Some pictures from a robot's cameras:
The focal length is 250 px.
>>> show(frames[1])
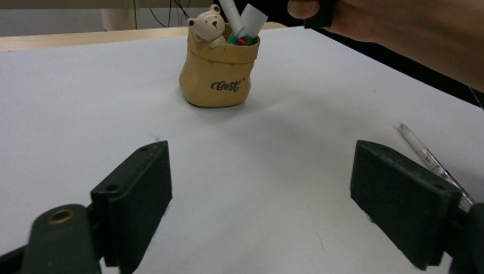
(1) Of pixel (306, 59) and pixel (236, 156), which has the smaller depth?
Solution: Closer: pixel (236, 156)
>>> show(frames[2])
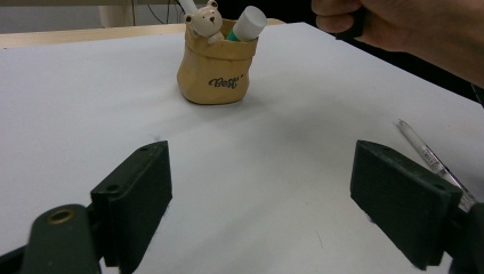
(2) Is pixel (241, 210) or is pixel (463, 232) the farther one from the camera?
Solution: Pixel (241, 210) is the more distant one.
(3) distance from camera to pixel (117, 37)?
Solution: Looks like 42.0 centimetres.
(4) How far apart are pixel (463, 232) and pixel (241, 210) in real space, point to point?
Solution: Around 14.2 centimetres.
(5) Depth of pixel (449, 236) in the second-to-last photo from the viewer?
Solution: Depth: 6.6 centimetres.
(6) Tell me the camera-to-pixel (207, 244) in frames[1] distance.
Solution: Approximately 16.5 centimetres.
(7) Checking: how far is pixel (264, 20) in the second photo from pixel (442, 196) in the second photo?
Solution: It's about 22.5 centimetres.
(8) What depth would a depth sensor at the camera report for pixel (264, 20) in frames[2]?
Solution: Around 24.4 centimetres.
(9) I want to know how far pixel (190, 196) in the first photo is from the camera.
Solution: Somewhere near 19.2 centimetres.
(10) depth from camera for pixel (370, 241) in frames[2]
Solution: It's roughly 19.0 centimetres from the lens.
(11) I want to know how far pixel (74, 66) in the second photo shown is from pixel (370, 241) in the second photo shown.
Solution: ~35.5 centimetres
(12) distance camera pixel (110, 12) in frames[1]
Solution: Depth: 168.6 centimetres.
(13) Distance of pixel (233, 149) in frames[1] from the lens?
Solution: It's 24.2 centimetres away.
